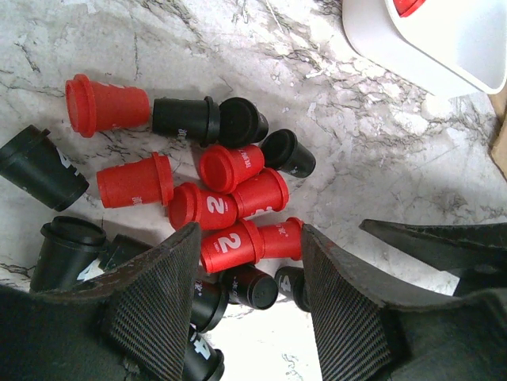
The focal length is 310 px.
Q: Is the perpendicular distance from the red coffee capsule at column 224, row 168 to the gripper's pointing axis greater than 20 millimeters? (yes/no)
A: Yes
Q: Keeping the black coffee capsule at column 32, row 163 where it is, which way must the red coffee capsule at column 224, row 168 be moved to reach it, right or left?
A: left
Q: Looking at this image, if the gripper moves 200 millimeters forward, will the fingertips travel beyond the red coffee capsule at column 224, row 168? (yes/no)
A: Yes
